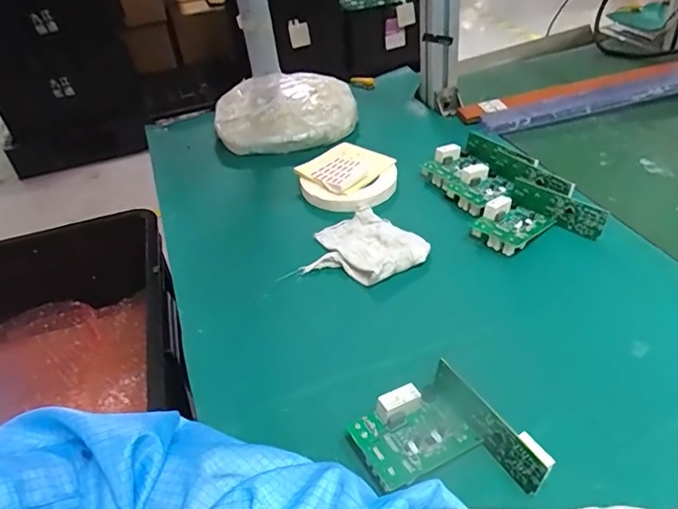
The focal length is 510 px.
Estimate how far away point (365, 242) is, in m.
0.51
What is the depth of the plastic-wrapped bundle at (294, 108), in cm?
74.9
